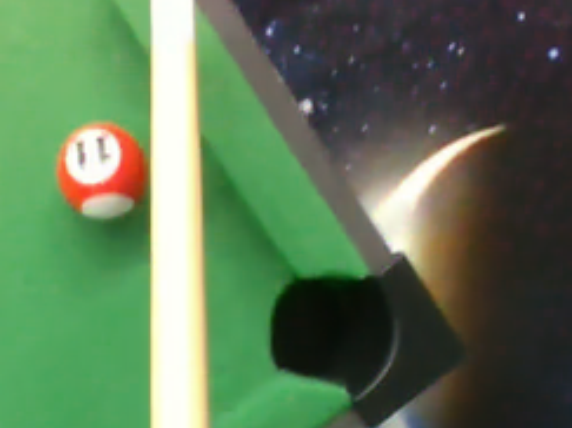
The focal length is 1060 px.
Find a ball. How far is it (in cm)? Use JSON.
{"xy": [104, 170], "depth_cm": 28.2}
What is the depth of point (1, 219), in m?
0.301
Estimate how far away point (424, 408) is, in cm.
39.3
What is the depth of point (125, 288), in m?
0.310
